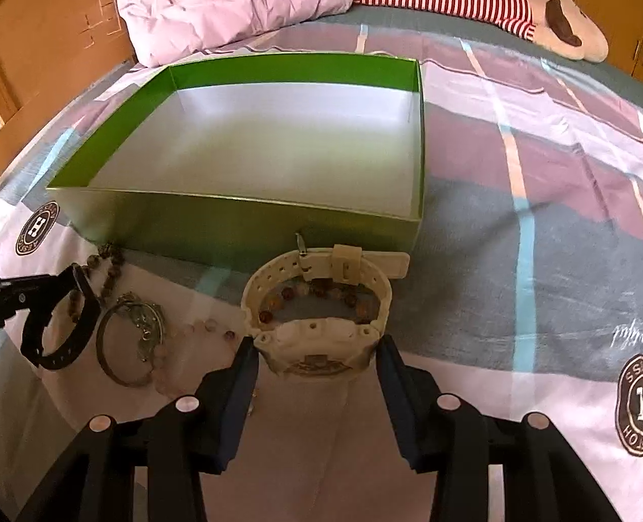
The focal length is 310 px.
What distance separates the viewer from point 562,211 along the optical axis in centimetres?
21.7

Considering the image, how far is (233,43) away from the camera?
50.9 centimetres

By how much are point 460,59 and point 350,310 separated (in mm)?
501

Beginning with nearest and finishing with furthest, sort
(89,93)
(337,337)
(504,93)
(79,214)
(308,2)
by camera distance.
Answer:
1. (337,337)
2. (79,214)
3. (504,93)
4. (89,93)
5. (308,2)

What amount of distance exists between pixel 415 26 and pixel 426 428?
0.762 meters

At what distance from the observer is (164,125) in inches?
12.14

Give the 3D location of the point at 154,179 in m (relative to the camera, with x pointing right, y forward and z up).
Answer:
(-0.164, 0.271, 0.081)

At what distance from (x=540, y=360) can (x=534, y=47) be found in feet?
2.717

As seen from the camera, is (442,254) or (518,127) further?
(518,127)

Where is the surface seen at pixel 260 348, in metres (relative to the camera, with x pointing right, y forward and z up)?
(-0.022, 0.111, -0.032)

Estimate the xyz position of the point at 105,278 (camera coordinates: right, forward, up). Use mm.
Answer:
(-176, 211, -14)

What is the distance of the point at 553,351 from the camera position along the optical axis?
15.6 cm

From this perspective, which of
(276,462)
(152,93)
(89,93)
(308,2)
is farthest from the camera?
(308,2)

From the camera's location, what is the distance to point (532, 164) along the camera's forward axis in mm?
254

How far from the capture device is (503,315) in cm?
17.5

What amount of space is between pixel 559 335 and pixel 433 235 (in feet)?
0.383

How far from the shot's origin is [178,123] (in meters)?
0.328

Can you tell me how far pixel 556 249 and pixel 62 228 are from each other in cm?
47.0

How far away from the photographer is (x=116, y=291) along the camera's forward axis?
8.03 inches

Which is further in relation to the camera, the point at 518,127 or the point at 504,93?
the point at 504,93

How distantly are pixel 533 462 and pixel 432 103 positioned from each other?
1.196 feet

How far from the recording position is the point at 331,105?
0.295m

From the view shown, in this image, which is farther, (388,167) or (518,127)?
(518,127)
